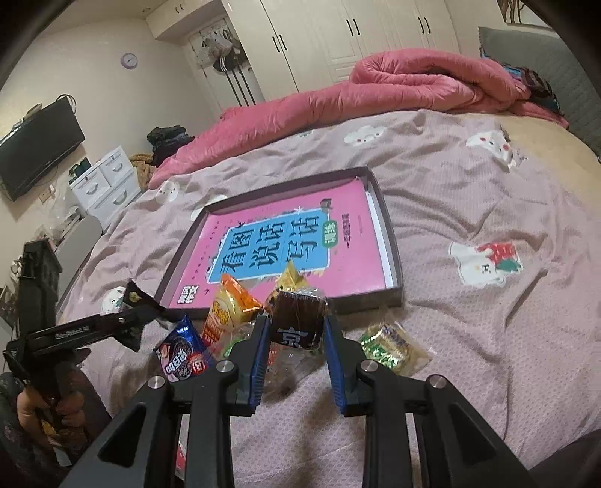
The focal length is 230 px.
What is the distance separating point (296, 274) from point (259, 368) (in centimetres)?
10.1

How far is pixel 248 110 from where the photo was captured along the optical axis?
875 millimetres

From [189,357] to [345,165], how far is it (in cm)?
35.8

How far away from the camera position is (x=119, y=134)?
4.486ft

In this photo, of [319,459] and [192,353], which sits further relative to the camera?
[192,353]

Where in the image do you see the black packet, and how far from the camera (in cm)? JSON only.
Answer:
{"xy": [133, 296], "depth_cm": 19.1}

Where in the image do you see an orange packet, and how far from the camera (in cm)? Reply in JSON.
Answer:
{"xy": [225, 311], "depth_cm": 18.0}

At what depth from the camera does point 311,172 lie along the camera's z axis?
0.390 meters

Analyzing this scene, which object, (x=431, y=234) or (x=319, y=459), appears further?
(x=431, y=234)

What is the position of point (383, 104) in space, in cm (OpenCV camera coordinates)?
(26.6, -49.3, 55.9)

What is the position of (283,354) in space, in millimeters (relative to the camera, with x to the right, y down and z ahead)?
(-11, 70, 166)

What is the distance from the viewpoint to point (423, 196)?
25.7 cm

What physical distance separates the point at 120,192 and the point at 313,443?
5.747ft

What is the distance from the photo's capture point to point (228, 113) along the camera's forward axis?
1.231 meters

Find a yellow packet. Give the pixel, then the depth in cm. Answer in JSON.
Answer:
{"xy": [291, 277], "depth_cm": 17.7}

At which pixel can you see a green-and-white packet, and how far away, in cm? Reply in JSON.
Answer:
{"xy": [390, 349], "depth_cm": 14.8}

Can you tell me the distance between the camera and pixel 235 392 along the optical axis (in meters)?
0.066

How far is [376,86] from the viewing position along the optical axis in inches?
22.09

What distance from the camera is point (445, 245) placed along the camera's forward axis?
0.708ft

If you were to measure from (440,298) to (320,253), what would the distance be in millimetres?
142

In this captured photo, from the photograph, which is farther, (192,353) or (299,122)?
(299,122)

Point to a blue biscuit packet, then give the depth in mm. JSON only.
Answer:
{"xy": [180, 356], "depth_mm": 179}

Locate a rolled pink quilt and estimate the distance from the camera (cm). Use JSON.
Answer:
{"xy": [413, 86], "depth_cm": 52.7}
